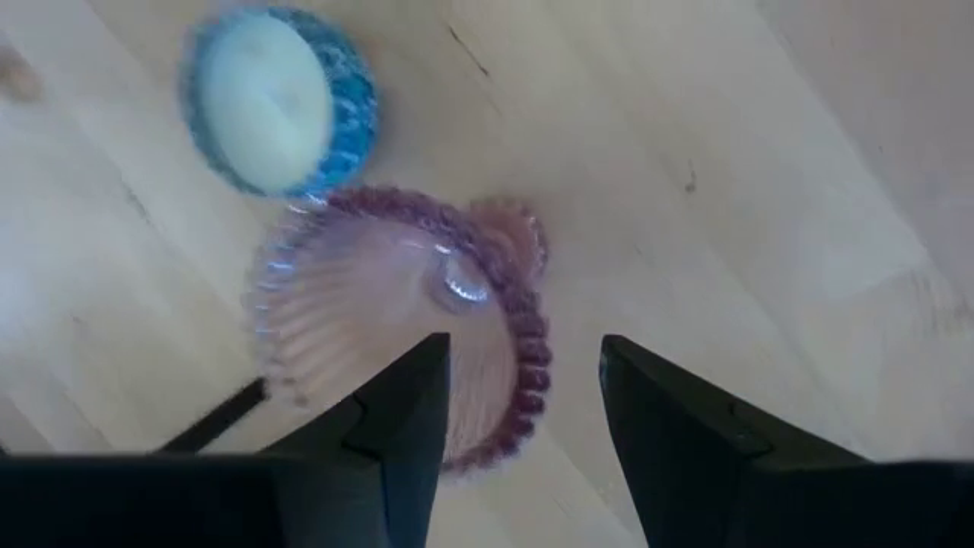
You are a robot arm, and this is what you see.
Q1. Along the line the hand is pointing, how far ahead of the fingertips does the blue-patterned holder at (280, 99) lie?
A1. That'd be 3.0 in.

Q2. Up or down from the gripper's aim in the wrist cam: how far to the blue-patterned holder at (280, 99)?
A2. About 2.1 in up.

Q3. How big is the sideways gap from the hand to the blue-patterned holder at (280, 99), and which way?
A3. Around 3.1 in left.

